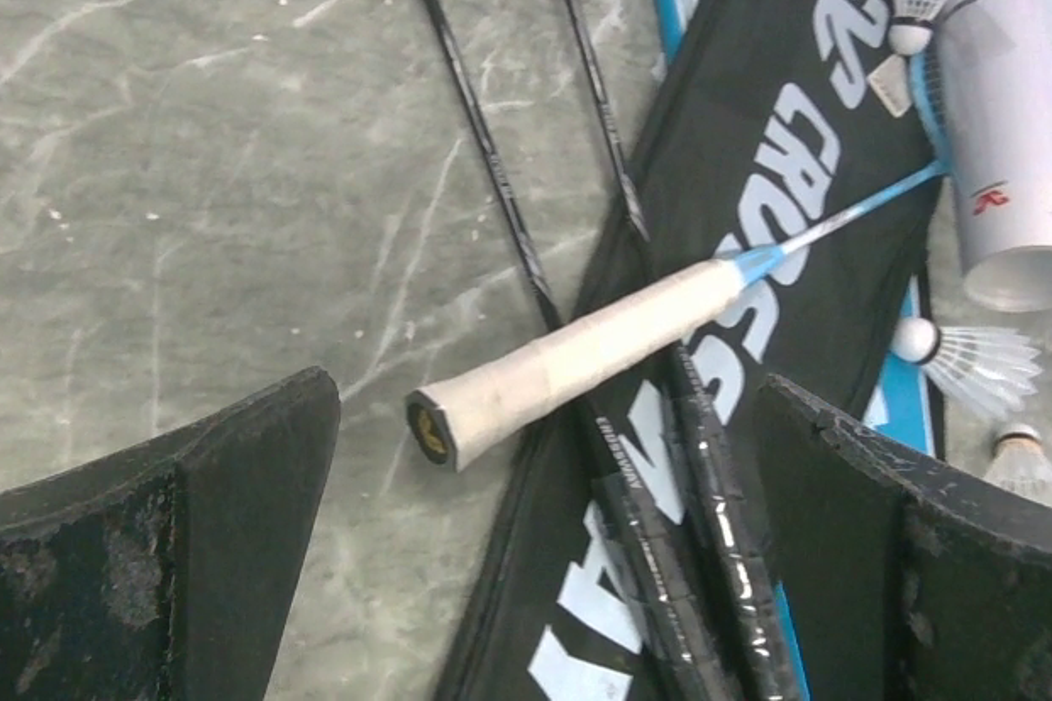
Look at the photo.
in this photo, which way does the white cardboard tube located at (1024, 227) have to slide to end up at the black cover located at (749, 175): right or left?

Left.

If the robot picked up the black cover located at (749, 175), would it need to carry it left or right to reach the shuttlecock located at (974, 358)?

Right.

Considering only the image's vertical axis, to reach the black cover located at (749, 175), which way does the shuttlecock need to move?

Up.

